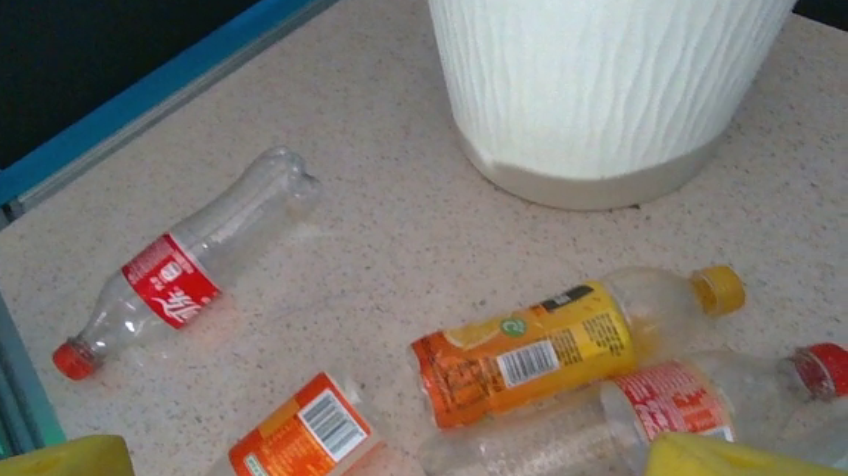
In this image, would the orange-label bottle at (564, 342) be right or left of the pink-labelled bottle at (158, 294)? right
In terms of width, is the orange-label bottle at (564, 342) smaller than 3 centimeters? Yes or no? no
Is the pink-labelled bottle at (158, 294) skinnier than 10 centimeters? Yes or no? yes
